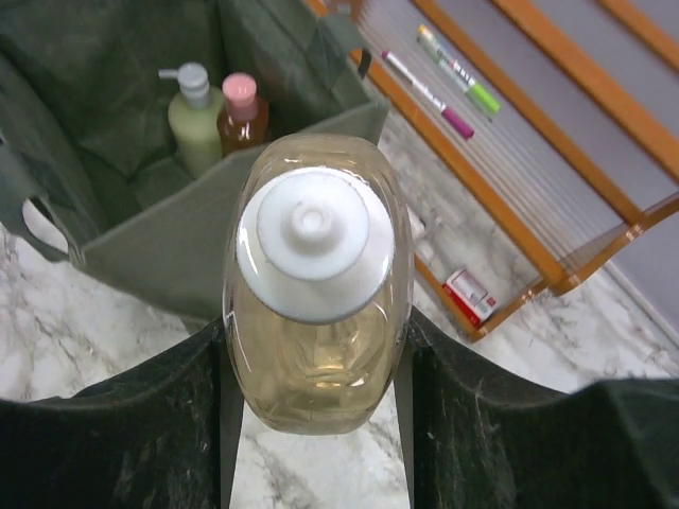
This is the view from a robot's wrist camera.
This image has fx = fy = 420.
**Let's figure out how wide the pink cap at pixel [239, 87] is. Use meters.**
0.031

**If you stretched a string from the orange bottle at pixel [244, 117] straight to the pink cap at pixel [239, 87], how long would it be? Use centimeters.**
2.7

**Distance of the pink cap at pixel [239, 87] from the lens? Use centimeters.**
38.2

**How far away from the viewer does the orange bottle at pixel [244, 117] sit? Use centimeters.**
39.5

